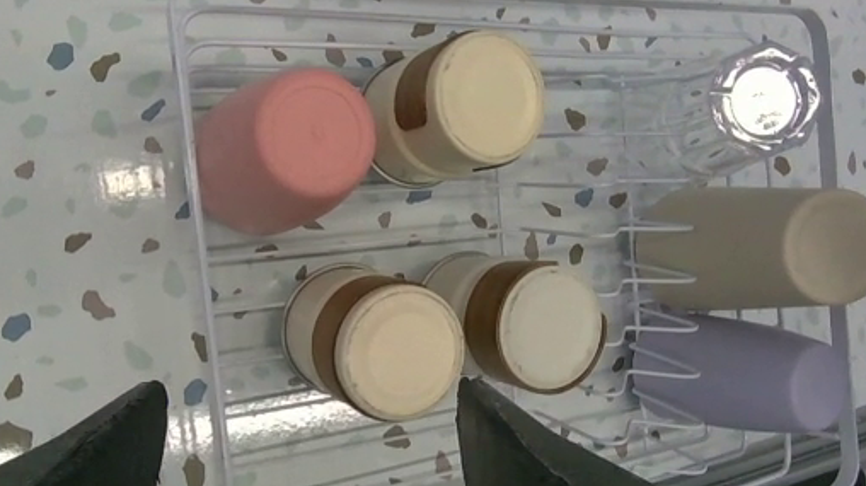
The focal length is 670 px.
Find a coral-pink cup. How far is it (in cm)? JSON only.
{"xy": [283, 149], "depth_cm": 26.2}
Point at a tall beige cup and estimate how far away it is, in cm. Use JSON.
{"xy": [761, 246], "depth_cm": 35.0}
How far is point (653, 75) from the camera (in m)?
0.51
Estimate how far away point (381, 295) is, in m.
0.30
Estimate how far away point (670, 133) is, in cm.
41.8
